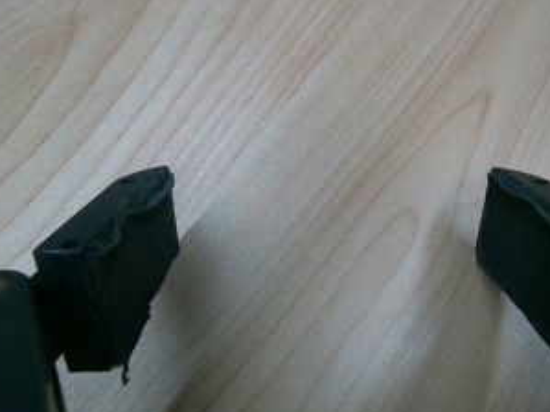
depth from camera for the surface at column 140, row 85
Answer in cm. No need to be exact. 13 cm
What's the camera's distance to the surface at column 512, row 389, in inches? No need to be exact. 3 in
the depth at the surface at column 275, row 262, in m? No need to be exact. 0.10 m
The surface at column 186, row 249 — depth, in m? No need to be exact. 0.11 m
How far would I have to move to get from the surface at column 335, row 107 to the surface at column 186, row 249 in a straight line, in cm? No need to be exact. 6 cm
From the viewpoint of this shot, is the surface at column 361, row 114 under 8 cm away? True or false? false
